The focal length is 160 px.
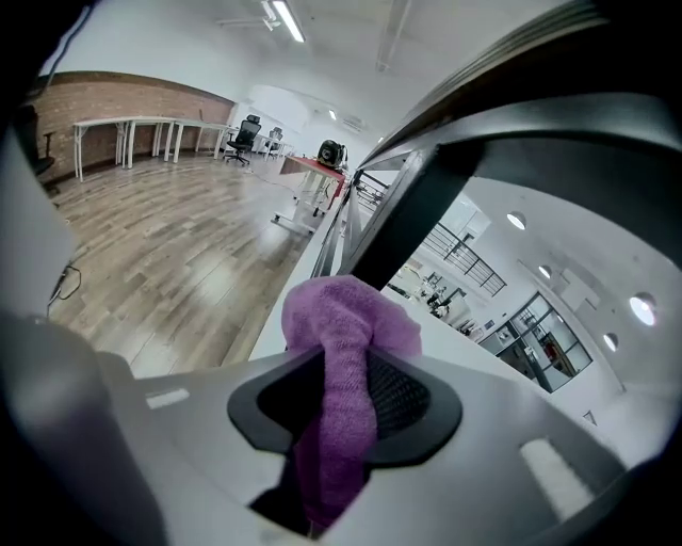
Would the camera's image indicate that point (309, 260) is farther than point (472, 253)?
No

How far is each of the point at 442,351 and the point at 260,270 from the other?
1857 millimetres

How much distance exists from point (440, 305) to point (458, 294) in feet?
3.728

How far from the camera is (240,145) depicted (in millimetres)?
2671

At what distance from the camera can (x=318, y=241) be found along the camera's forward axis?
1.686 metres

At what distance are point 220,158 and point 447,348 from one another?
18.295 ft

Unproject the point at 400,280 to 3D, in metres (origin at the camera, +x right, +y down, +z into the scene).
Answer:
(2.067, 0.463, 5.747)

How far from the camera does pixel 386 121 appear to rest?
3.148m

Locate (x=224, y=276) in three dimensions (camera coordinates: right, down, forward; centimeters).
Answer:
(-80.8, 5.5, 93.1)

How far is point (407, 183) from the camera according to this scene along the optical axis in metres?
0.107

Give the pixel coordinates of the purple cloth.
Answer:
(346,363)

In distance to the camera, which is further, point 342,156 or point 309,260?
point 342,156

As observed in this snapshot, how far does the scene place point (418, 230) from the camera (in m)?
0.115

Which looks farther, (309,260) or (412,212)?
(309,260)

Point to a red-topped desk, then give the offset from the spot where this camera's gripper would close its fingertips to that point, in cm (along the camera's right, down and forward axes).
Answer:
(319, 172), offset (-25.0, -103.4, 137.4)

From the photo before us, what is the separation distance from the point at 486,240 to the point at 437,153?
649.2 cm

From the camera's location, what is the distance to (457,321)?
6616 millimetres

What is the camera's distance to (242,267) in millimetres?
1072

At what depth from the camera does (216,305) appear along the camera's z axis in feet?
2.510
